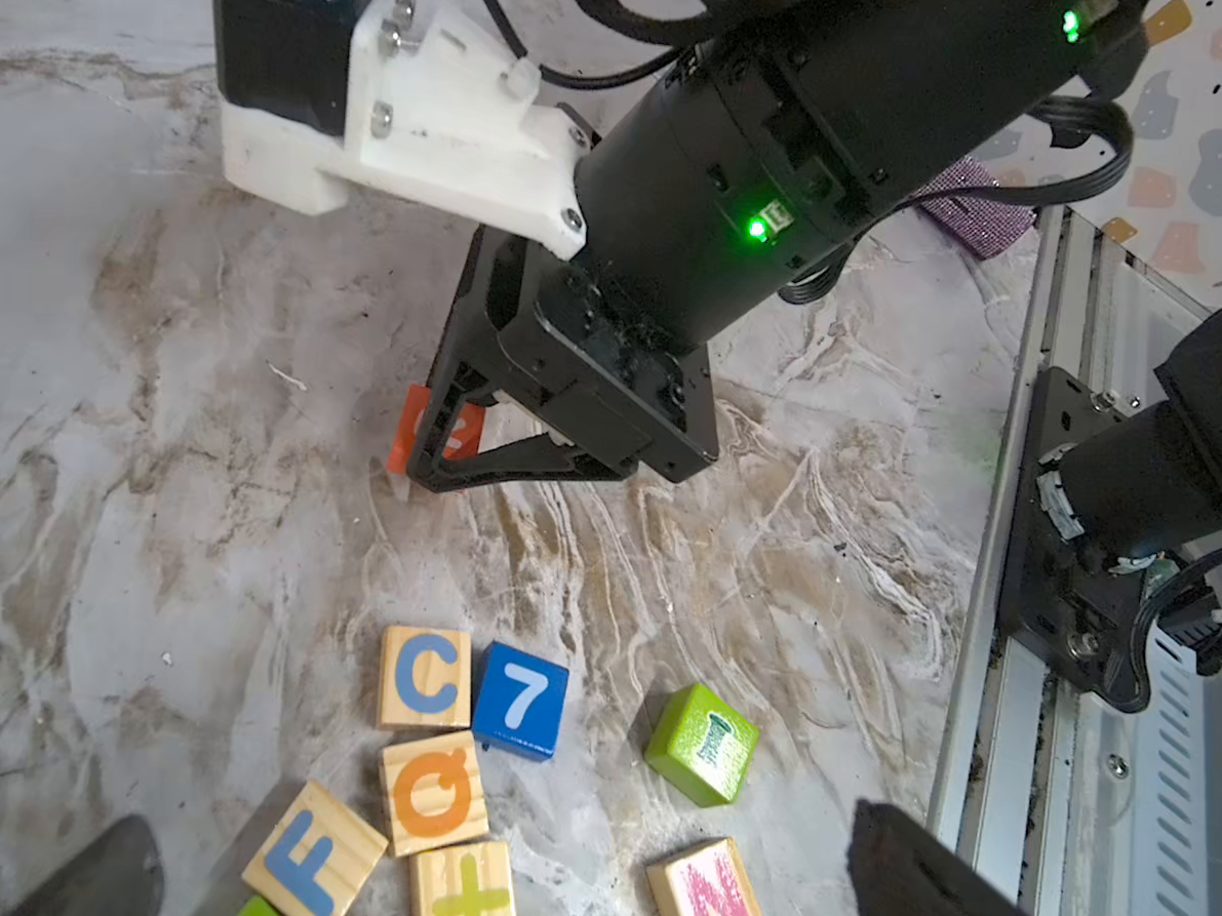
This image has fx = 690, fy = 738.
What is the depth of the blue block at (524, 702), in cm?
23.8
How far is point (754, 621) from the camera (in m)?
0.300
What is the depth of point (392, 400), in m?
0.294
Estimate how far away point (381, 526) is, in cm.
26.6
